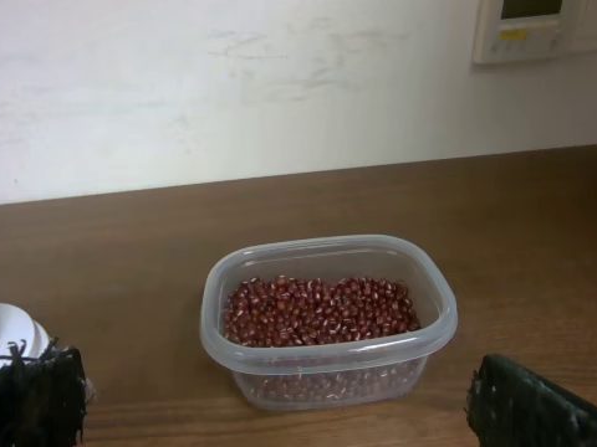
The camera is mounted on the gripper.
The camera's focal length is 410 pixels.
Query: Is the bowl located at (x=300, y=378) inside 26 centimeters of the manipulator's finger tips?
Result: yes
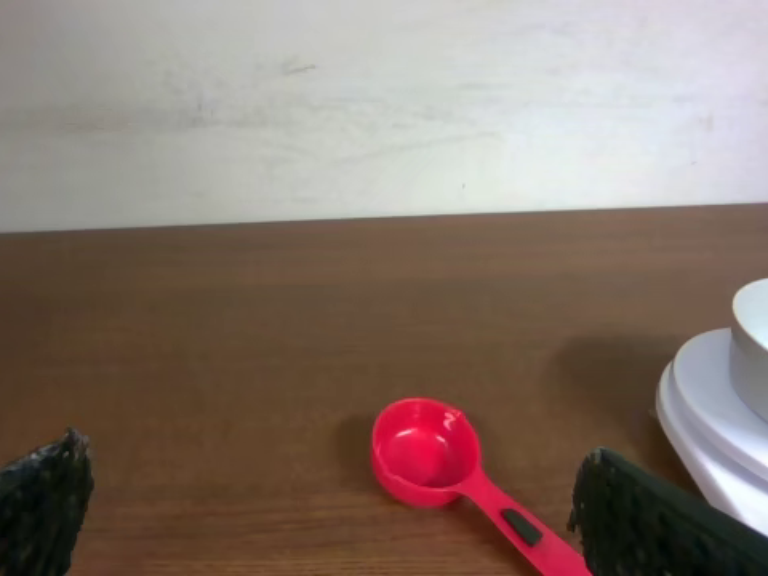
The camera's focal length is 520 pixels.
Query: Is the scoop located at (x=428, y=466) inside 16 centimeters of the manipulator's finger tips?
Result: no
